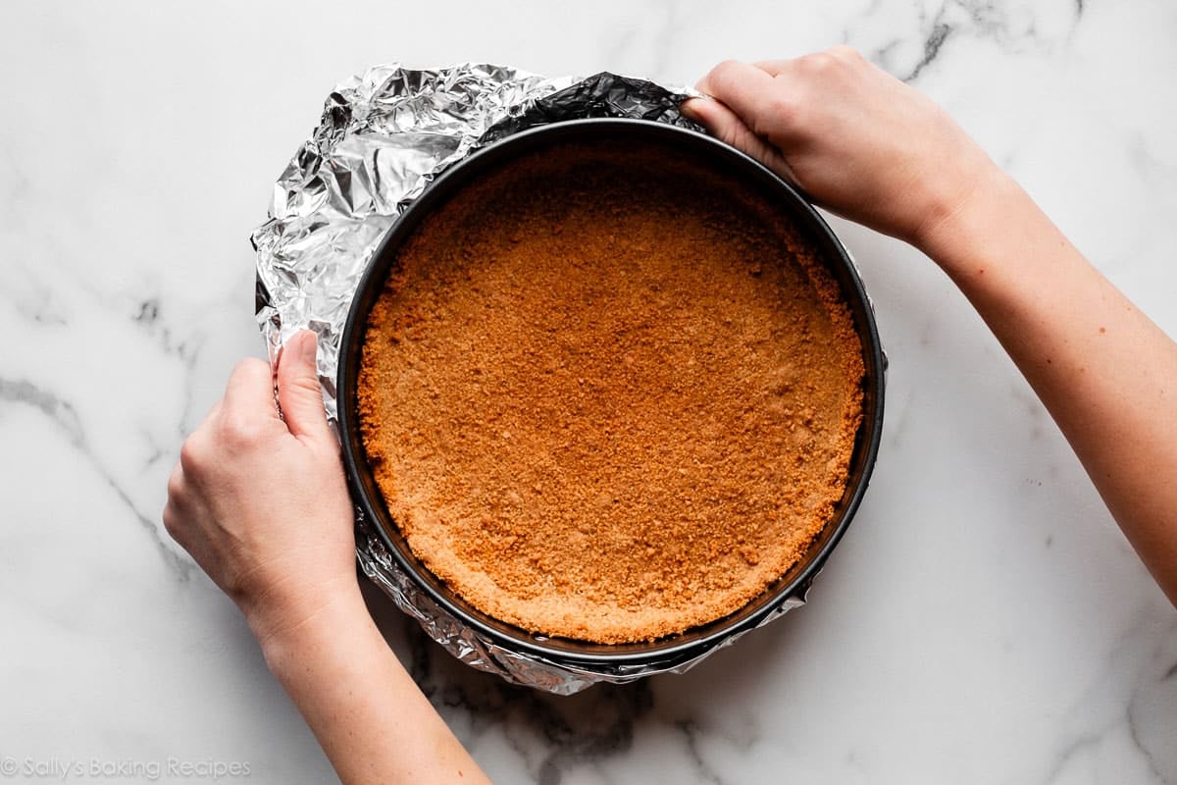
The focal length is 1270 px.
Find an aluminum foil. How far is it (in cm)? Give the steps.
Pixel: (354, 219)
Opposite edges: (396, 69), (467, 661)
Span in pixels = sqrt((467 - 396)**2 + (661 - 69)**2) = 596 px
Physical span ~ 26.5 cm
Depth = focal length * physical span / span in pixels = 1270 * 26.5 / 596 = 56.5 cm
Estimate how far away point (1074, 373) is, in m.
0.543
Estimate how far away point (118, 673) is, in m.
0.608
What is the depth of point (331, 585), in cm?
54.1
